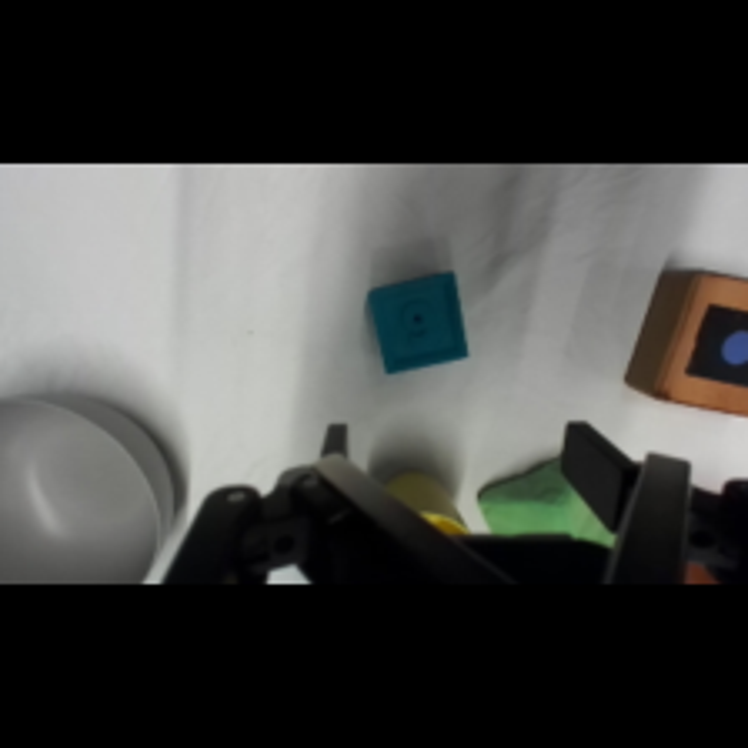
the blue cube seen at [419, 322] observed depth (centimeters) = 26.0
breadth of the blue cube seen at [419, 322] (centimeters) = 5.4
